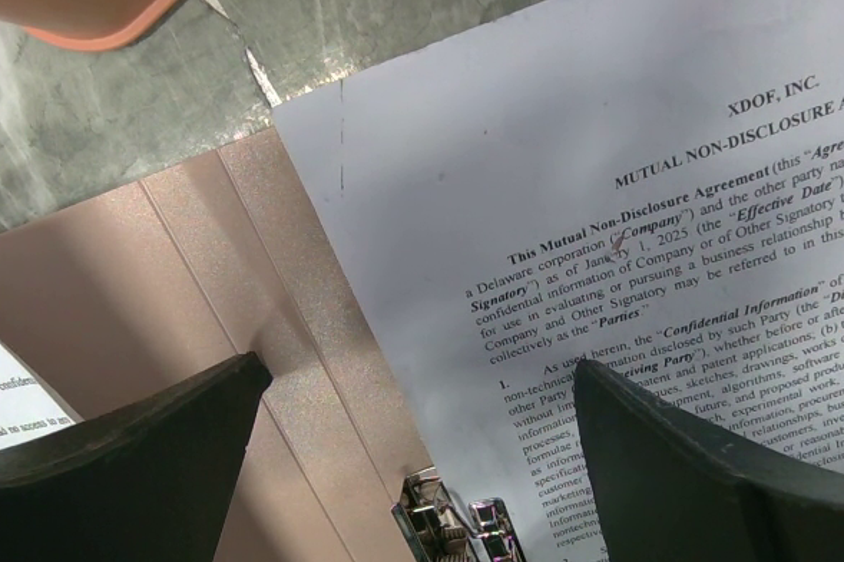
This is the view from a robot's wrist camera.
From the hand's current position, the silver clip at (462, 551) is to the right.
To line up with the folder at (152, 284), the gripper must shift left.
The approach-axis offset between the TCP and the folder at (152, 284) is 1 cm.
